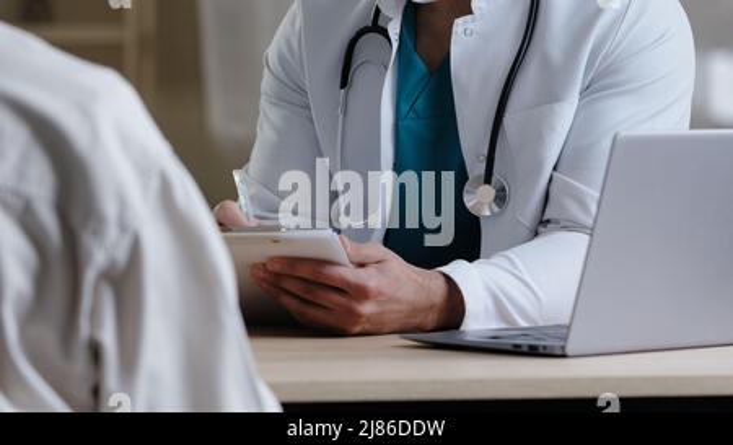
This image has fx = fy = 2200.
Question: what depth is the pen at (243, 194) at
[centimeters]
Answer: About 229.9 centimeters from the camera.

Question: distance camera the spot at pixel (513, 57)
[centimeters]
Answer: About 217.3 centimeters from the camera.

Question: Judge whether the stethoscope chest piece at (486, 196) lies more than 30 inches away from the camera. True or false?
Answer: true

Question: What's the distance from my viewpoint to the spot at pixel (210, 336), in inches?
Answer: The camera is 45.7 inches from the spot at pixel (210, 336).

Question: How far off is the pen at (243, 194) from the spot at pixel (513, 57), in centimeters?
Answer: roughly 32.9 centimeters

